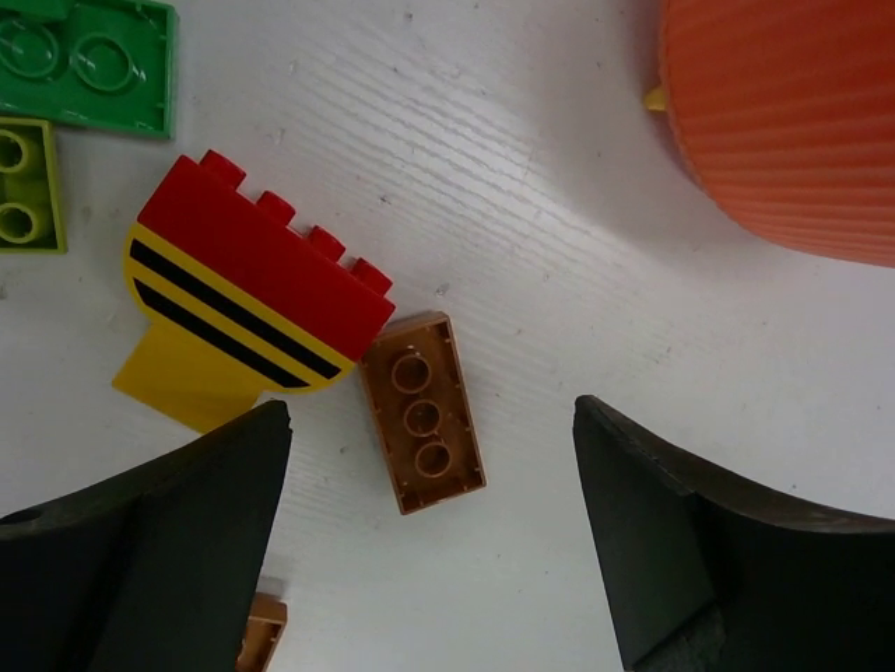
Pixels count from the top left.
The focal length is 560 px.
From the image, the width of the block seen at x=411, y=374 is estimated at 31 mm.
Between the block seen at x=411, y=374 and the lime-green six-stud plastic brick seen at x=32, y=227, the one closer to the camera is the lime-green six-stud plastic brick.
